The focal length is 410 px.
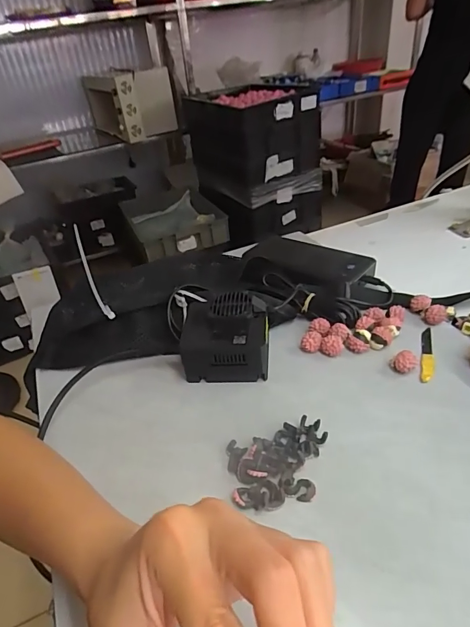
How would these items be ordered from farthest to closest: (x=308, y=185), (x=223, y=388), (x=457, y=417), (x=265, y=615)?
(x=308, y=185)
(x=223, y=388)
(x=457, y=417)
(x=265, y=615)

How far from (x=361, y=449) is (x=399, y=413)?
0.169 feet

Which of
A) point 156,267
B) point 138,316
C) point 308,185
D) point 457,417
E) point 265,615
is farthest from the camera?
point 308,185

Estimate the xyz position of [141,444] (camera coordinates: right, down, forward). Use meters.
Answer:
(-0.077, 0.108, 0.330)

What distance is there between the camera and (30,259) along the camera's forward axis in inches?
78.05

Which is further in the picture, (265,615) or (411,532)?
(411,532)

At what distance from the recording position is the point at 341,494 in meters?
0.277

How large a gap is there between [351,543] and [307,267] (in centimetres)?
31.7

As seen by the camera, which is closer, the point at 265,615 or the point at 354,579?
the point at 265,615

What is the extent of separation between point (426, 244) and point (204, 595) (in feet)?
1.989

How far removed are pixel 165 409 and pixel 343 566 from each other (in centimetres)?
18.7

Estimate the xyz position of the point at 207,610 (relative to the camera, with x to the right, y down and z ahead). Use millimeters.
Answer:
(-9, 95, 125)

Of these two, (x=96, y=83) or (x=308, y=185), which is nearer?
(x=308, y=185)

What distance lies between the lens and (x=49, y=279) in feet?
5.440

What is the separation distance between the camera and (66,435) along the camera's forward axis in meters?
0.341

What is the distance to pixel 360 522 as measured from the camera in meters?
0.261

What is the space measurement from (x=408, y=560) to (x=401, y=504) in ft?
0.117

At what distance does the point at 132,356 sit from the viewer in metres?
0.426

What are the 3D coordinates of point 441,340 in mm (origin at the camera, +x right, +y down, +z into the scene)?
(201, 27, 405)

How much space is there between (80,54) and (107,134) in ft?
1.882

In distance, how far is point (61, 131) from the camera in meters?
2.575

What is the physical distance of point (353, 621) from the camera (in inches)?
8.46

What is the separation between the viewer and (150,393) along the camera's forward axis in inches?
14.91
